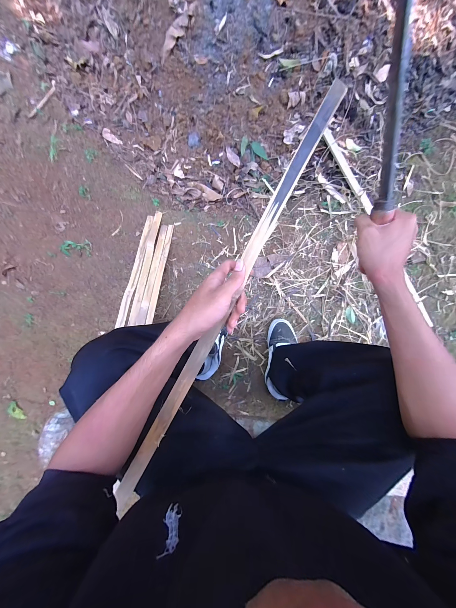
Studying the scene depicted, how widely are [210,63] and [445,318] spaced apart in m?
1.316

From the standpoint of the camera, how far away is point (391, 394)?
336 millimetres

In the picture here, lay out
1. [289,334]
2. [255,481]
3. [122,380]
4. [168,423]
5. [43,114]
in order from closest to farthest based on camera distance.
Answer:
1. [122,380]
2. [168,423]
3. [255,481]
4. [289,334]
5. [43,114]

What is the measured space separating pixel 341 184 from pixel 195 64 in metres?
0.738

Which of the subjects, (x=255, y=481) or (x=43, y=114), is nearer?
(x=255, y=481)

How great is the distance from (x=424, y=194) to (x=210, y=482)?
1.128 meters

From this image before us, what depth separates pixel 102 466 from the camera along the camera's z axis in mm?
266

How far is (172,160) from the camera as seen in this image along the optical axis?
0.894 m

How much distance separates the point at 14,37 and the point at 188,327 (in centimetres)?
155.6

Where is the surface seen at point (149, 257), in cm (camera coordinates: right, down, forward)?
(-27.8, -16.4, 74.7)

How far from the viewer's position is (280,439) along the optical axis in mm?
417

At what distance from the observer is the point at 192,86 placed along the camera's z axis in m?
0.838

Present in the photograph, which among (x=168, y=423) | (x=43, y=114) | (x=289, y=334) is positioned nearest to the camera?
(x=168, y=423)

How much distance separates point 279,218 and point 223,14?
805mm

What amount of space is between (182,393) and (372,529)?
0.752 metres

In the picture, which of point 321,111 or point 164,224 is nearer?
point 321,111

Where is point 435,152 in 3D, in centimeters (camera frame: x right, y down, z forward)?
(78.4, -57.3, 79.2)

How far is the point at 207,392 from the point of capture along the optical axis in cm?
80.2

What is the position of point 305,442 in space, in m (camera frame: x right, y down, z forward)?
(0.145, 0.260, 0.395)

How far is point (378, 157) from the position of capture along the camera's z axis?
0.831 meters

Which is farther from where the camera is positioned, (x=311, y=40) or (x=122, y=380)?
(x=311, y=40)

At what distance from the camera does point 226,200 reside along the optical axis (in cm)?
85.2

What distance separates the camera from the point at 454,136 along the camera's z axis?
0.802m
